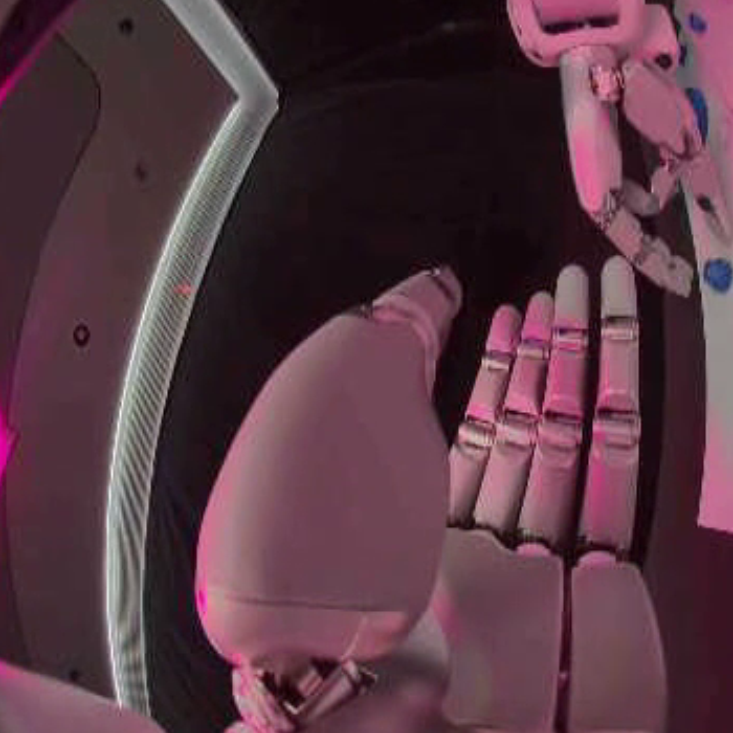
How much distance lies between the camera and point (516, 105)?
65.9 centimetres

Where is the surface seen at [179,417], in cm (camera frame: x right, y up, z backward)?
(-79.0, -17.1, -105.8)

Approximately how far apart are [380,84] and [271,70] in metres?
0.833

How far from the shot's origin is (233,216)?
49.97 inches

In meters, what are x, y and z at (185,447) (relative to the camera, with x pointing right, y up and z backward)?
(-0.714, -0.248, -0.985)

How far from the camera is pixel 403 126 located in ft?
2.825

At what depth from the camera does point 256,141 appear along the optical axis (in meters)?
1.404

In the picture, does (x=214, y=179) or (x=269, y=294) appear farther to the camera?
(x=214, y=179)

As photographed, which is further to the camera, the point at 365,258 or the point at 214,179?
the point at 214,179

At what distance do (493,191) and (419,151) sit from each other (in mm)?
292

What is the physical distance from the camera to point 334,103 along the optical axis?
1142 millimetres

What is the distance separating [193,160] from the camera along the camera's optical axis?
1228mm

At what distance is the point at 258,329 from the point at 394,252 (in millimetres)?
495

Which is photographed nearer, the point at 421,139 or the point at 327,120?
the point at 421,139

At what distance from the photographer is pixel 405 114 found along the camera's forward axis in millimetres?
877

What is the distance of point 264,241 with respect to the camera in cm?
104.9

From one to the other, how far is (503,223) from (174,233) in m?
1.420

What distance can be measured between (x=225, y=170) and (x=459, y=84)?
1212 millimetres

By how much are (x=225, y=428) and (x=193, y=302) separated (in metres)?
0.633

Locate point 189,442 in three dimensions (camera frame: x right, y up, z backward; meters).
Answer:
(-0.686, -0.232, -0.977)

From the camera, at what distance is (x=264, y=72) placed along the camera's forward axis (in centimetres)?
134.4
